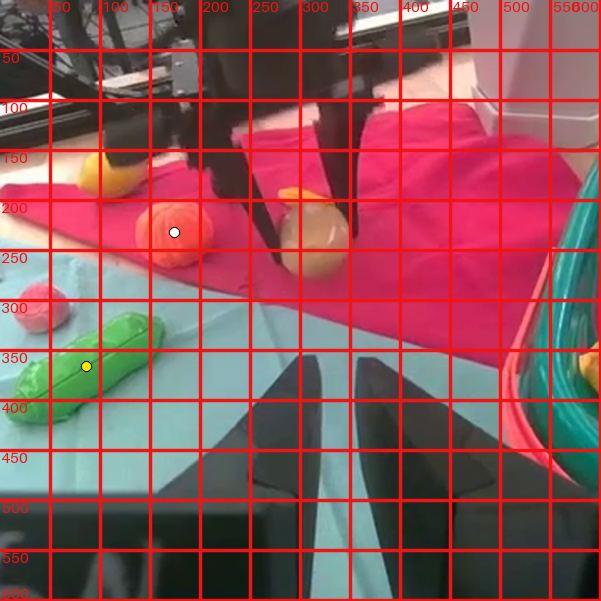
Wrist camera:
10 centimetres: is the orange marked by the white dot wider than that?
nope
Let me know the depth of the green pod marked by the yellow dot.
28.4 centimetres
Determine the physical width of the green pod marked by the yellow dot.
3.2 centimetres
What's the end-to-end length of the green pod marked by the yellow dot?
9.1 centimetres
